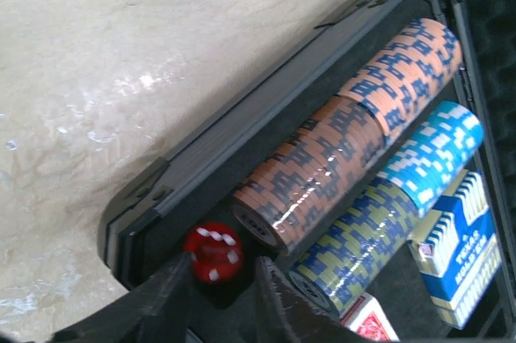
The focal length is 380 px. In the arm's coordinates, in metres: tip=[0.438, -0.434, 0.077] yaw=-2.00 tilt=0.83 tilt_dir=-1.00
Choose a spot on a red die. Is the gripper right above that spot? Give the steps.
Red die: at (214, 253)
Spot straight below the gripper: (218, 259)
Offset right in the picture: about -0.002 m
Offset up in the picture: about 0.002 m
Picture right, in the arm's axes = (cos(yaw), sin(yaw)) = (cos(-2.00), sin(-2.00)) = (-0.416, -0.909)
Picture up, in the arm's axes = (-sin(yaw), cos(yaw)) = (0.909, -0.416)
Move = offset right * picture right + offset up * picture up = -0.002 * (-0.416, -0.909) + 0.002 * (0.909, -0.416) = (0.003, 0.001) m
Goal = tip + move = (0.438, -0.434) + (0.003, 0.001) = (0.441, -0.433) m
Distance to move = sqrt(0.003^2 + 0.001^2) = 0.003 m
Lined up (within 0.02 m)? 0.003 < 0.02, so yes
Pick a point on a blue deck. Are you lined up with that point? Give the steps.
Blue deck: at (457, 241)
Spot straight below the gripper: (218, 259)
Offset right in the picture: about 0.166 m
Offset up in the picture: about -0.016 m (as if seen from straight overhead; perspective puts the point's pixel above the landing spot)
Picture right, in the arm's axes = (cos(yaw), sin(yaw)) = (cos(-2.00), sin(-2.00)) = (-0.416, -0.909)
Picture up, in the arm's axes = (-sin(yaw), cos(yaw)) = (0.909, -0.416)
Move = offset right * picture right + offset up * picture up = 0.166 * (-0.416, -0.909) + (-0.016) * (0.909, -0.416) = (-0.084, -0.144) m
Goal = tip + move = (0.438, -0.434) + (-0.084, -0.144) = (0.354, -0.578) m
Distance to move = sqrt((-0.084)^2 + (-0.144)^2) = 0.167 m
Lined up (within 0.02 m)? 0.167 >= 0.02, so no
